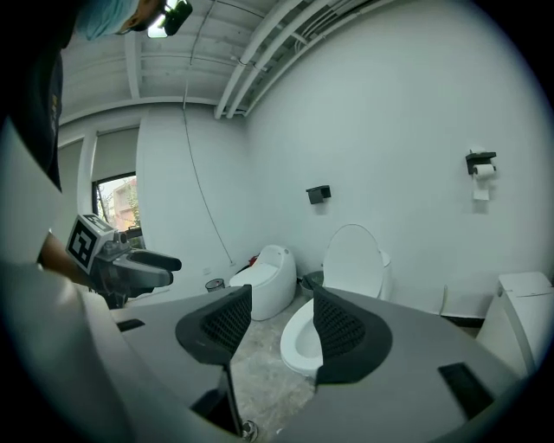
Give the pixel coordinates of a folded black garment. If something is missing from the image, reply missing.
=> missing
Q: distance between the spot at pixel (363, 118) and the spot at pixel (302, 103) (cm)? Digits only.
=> 66.2
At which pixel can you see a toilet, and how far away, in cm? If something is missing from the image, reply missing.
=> (298, 342), 48.2 cm
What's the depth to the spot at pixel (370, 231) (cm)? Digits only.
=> 85.1
